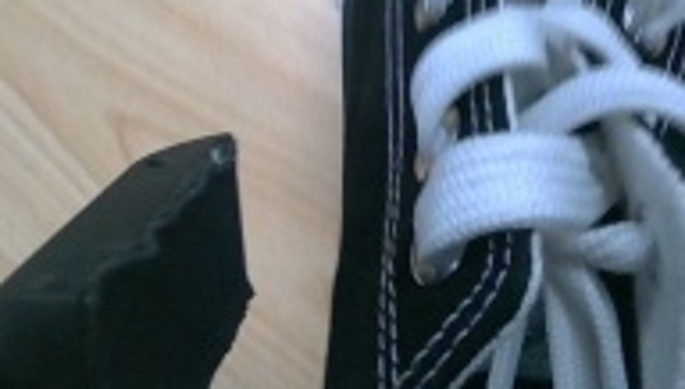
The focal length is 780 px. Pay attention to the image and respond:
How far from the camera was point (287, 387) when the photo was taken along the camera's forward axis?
6.66 inches

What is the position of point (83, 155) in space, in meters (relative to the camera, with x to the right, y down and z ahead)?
(-0.061, -0.010, 0.201)

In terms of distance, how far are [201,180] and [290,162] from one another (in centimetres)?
9.6

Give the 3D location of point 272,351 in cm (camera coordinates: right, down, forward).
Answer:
(-1.4, 3.3, 17.2)

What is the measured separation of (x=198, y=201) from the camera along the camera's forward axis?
86 mm

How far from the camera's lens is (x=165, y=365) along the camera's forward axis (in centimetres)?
8.0

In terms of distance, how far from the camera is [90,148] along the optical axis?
7.90 inches

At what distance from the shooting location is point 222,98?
7.67 inches

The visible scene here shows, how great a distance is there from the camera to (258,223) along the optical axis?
0.598 ft

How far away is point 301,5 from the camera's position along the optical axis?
7.74 inches

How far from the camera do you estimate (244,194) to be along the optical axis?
0.18 metres

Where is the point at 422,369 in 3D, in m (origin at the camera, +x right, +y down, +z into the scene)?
(0.011, 0.022, 0.100)

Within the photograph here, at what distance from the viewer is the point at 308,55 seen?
0.19 meters

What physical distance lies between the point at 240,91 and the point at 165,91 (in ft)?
0.06
